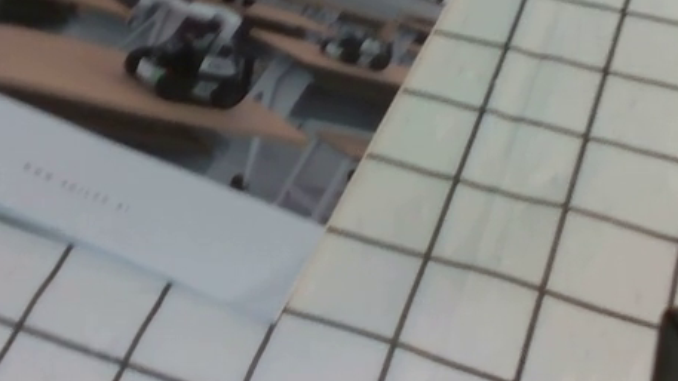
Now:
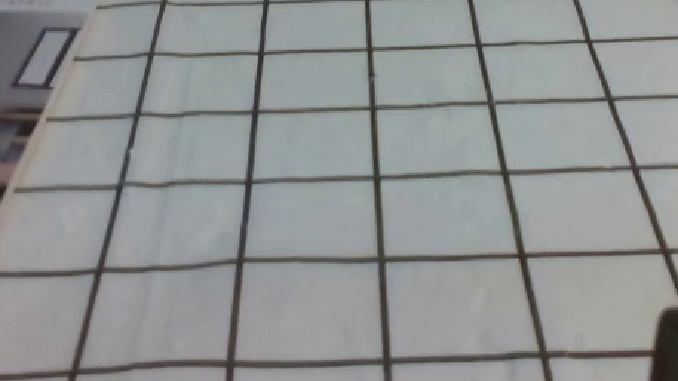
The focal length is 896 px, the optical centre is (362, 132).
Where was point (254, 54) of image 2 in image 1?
[617, 11]
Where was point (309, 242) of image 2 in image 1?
[625, 208]
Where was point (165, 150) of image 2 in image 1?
[523, 87]
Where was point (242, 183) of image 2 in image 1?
[580, 136]
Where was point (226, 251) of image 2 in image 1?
[556, 194]
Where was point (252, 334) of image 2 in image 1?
[564, 272]
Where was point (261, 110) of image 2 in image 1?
[612, 71]
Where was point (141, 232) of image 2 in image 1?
[493, 156]
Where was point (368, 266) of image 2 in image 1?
[670, 244]
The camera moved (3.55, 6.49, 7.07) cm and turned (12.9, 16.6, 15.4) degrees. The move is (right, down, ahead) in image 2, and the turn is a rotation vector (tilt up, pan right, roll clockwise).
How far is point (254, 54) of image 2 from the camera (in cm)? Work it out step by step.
In image 1: (617, 11)
Lens distortion: small
Corrected for the turn = (617, 11) rotated by (-12.9, -16.6, -15.4) degrees = (339, 187)
Shift in y = 187 - 54 = 133 px
Pixels from centre = 187 - 132 = 55 px
Depth = (focal length * move down - pixels from centre * move ahead) / shift = (896 * 6.49 - 55 * 7.07) / 133 = (5815.04 - 388.85) / 133 = 5426.19 / 133 = 40.8 cm
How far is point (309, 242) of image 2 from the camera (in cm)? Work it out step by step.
In image 1: (625, 208)
Lens distortion: small
Corrected for the turn = (625, 208) rotated by (-12.9, -16.6, -15.4) degrees = (403, 370)
Shift in y = 370 - 242 = 128 px
Pixels from centre = 370 - 132 = 238 px
Depth = (focal length * move down - pixels from centre * move ahead) / shift = (896 * 6.49 - 238 * 7.07) / 128 = (5815.04 - 1682.66) / 128 = 4132.38 / 128 = 32.3 cm
